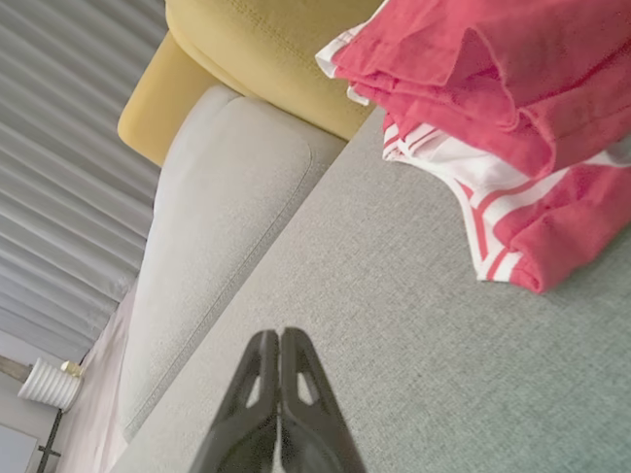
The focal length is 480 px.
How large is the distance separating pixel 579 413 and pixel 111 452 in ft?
6.936

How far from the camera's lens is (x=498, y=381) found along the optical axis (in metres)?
0.166

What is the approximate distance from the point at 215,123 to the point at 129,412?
0.996 meters

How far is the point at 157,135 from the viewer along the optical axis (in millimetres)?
2825

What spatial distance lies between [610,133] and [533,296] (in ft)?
0.195

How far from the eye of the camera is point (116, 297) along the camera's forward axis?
154.42 inches

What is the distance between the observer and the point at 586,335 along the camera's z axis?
0.503ft

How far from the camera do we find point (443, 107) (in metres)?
0.183

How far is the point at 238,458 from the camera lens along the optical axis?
66 millimetres

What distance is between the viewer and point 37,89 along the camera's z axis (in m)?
3.375

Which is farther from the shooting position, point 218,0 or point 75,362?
point 75,362

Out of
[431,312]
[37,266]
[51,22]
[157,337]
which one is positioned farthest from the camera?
[37,266]

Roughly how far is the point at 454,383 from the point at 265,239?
460mm

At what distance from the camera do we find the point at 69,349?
3945 mm

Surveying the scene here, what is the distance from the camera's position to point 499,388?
16.4cm

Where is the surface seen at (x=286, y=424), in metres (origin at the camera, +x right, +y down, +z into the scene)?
(-0.005, 0.030, 0.074)

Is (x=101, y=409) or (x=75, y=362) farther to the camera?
(x=75, y=362)

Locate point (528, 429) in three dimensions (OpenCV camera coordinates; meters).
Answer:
(0.067, 0.061, 0.149)

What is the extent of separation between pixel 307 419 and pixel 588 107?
12.2cm

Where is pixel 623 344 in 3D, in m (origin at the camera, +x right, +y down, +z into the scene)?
(0.090, 0.032, 0.144)

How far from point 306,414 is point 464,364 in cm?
12.0

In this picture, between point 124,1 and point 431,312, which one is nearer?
point 431,312

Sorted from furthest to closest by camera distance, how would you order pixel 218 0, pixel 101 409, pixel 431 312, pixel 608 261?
1. pixel 101 409
2. pixel 218 0
3. pixel 431 312
4. pixel 608 261
